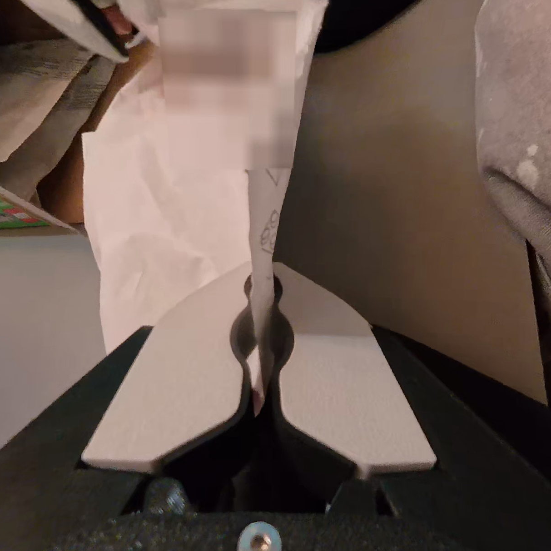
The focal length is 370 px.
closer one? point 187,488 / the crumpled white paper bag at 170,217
It looks like point 187,488 is nearer.
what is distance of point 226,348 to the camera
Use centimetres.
Its depth is about 8.7 centimetres.
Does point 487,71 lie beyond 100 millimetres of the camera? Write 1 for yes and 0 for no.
1
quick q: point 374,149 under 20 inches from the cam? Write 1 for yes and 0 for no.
1
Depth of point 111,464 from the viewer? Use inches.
Estimated at 2.4 inches.
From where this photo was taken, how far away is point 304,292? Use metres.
The camera is 0.110 metres from point 304,292.
